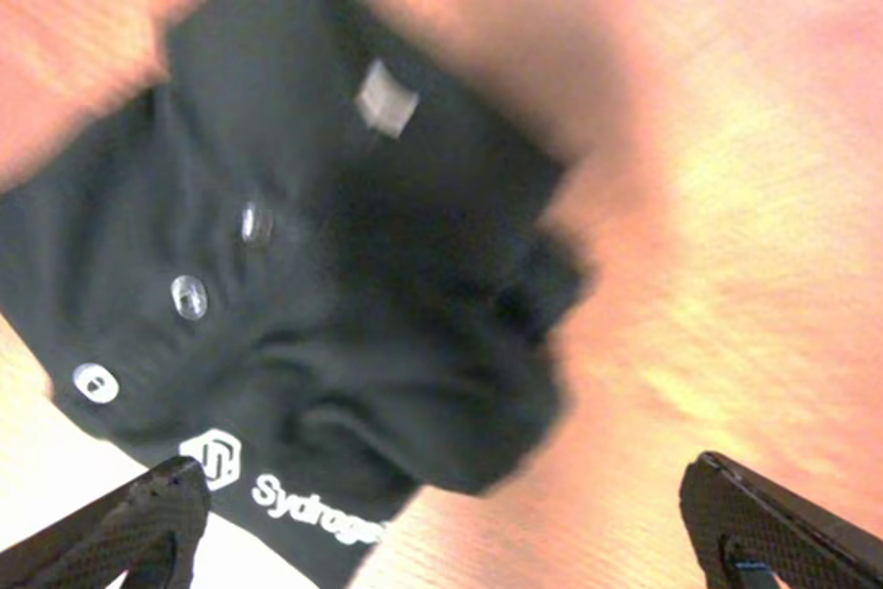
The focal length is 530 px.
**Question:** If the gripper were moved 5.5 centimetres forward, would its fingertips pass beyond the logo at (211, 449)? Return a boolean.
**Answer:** False

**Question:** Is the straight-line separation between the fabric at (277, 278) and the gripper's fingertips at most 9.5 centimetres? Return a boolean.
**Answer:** False

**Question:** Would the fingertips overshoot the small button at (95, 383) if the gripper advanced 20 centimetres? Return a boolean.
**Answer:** True

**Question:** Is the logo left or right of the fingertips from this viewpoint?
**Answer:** left

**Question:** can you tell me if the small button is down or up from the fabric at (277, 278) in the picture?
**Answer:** down

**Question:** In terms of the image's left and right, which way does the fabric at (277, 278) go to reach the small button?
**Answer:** left

